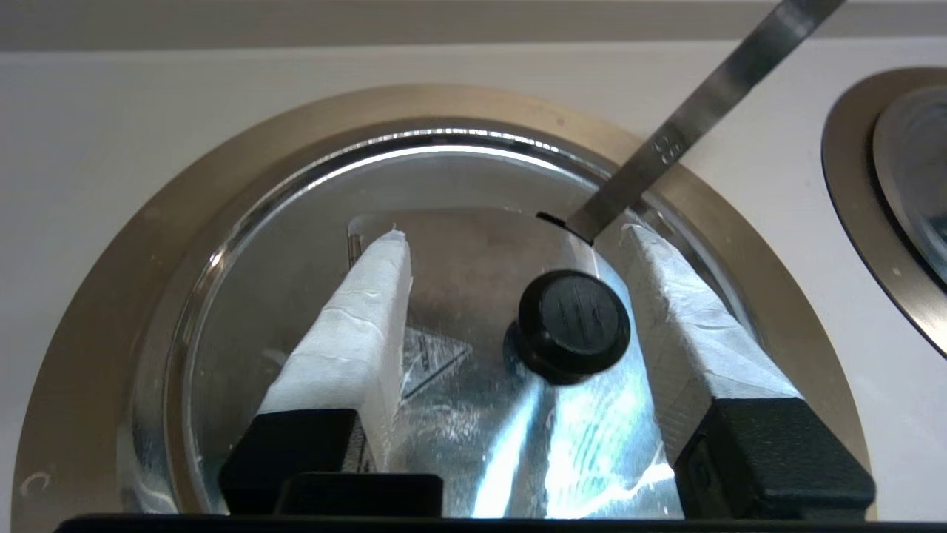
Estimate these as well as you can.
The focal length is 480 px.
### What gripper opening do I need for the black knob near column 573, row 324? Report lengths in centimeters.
approximately 4.4 centimeters

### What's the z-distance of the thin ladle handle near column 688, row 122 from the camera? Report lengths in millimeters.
approximately 186 millimeters

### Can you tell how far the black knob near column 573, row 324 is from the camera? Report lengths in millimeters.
approximately 177 millimeters

